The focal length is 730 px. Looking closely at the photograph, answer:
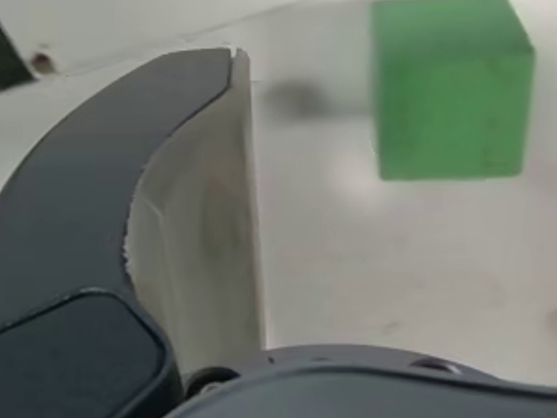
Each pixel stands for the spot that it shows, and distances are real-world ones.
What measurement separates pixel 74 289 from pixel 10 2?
0.18m

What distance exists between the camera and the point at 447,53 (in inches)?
7.47

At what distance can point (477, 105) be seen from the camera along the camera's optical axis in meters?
0.19

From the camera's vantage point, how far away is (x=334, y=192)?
0.27 m

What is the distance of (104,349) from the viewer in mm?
70

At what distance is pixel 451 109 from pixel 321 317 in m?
0.14

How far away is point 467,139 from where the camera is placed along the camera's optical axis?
0.658 feet

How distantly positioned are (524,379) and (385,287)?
0.08 m

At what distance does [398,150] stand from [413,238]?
81 millimetres

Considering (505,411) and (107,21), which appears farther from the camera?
(107,21)

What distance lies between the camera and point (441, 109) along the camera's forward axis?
0.641 feet

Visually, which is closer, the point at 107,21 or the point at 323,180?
the point at 107,21

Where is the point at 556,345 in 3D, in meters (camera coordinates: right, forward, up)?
(0.113, 0.313, -0.055)

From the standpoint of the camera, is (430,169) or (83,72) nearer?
(430,169)

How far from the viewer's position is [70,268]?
7.7 cm

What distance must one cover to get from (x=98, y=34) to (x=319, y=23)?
0.07 m

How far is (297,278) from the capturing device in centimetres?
29.6

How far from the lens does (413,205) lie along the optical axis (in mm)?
270

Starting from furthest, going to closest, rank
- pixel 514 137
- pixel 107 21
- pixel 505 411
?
pixel 107 21, pixel 514 137, pixel 505 411

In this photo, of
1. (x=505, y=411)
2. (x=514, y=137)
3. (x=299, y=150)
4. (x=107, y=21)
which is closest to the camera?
(x=505, y=411)

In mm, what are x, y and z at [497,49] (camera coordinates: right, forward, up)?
(56, 188, 41)

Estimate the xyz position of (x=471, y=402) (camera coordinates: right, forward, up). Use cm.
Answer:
(1.5, 6.0, -1.5)

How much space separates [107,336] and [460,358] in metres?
0.27
